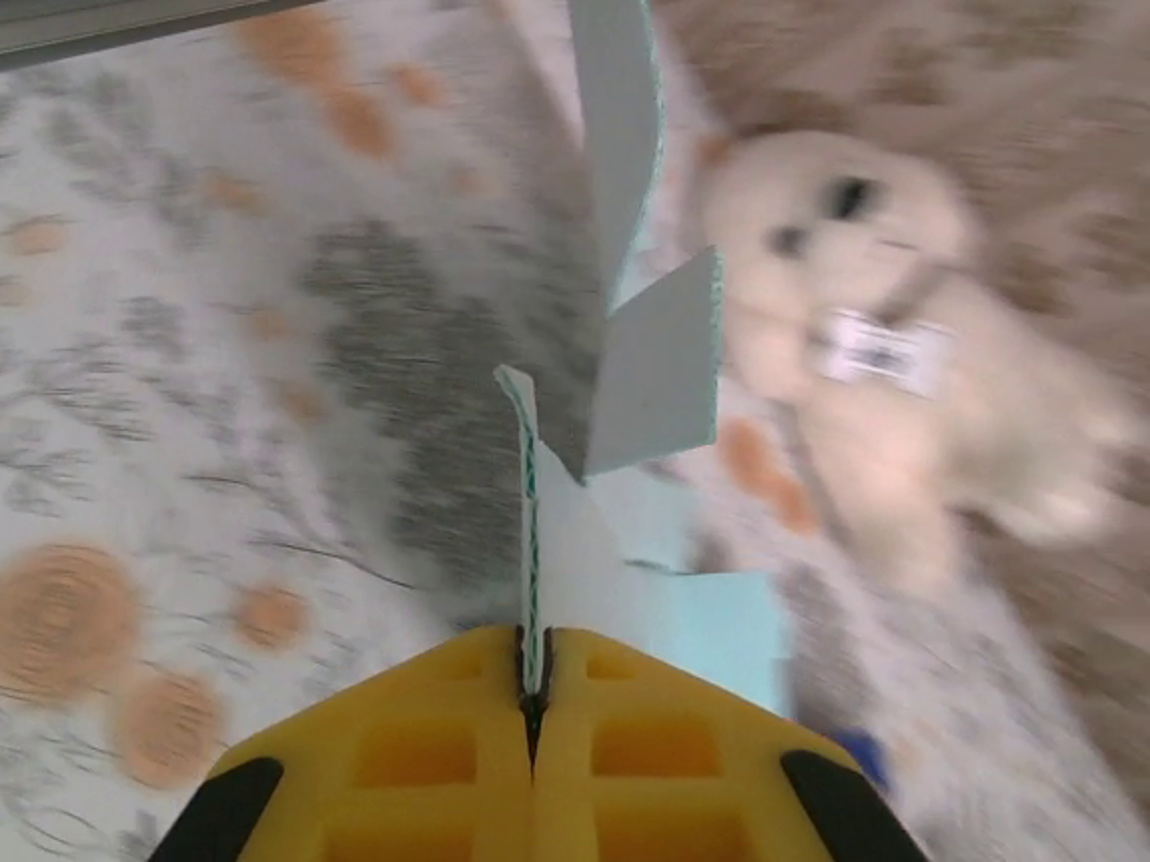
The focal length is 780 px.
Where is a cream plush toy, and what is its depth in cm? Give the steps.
Position in the image: (938, 409)
Opposite edges: (734, 151), (1043, 545)
Size in the image = √((1043 − 734)² + (545 − 151)²) = 501 px
True size ≈ 23.2 cm
Depth = focal length × true size / size in the image = 780 × 23.2 / 501 = 36.1 cm
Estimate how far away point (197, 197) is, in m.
0.256
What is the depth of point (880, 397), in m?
0.368
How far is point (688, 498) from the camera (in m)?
0.359
